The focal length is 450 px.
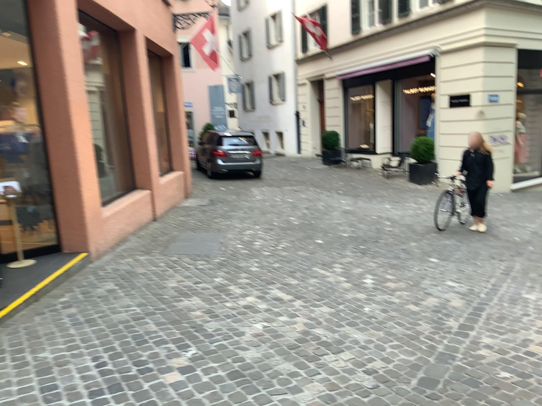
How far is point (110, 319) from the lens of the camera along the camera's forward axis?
3354 mm

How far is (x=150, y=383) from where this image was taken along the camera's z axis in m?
2.47

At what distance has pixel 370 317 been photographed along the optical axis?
3.54 m

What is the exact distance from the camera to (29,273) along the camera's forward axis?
418cm

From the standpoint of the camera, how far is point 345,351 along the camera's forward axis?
2936 mm

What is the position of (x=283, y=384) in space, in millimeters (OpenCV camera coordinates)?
(96, 1008, 2484)

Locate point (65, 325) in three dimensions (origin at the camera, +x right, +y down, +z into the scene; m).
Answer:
(-1.44, 0.88, 3.21)

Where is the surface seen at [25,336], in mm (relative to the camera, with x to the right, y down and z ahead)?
(-1620, 895, 3012)

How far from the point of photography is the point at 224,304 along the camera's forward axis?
12.2ft

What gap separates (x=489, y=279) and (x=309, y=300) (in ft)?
6.74

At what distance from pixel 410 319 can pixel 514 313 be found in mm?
898

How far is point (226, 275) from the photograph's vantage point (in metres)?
4.56

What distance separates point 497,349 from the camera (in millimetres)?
3000

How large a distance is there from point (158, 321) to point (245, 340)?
724 millimetres

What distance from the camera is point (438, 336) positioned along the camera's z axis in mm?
3207
